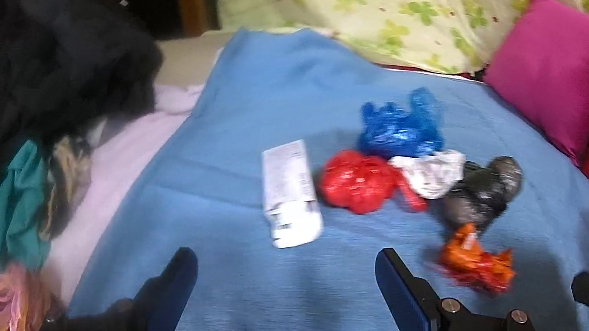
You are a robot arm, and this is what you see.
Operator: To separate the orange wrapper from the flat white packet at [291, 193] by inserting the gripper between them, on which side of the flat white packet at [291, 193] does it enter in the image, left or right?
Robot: right
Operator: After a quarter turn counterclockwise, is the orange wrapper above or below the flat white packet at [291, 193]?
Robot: above
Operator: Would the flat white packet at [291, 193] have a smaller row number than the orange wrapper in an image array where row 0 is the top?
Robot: yes
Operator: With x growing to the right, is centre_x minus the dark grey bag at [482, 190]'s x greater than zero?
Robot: no
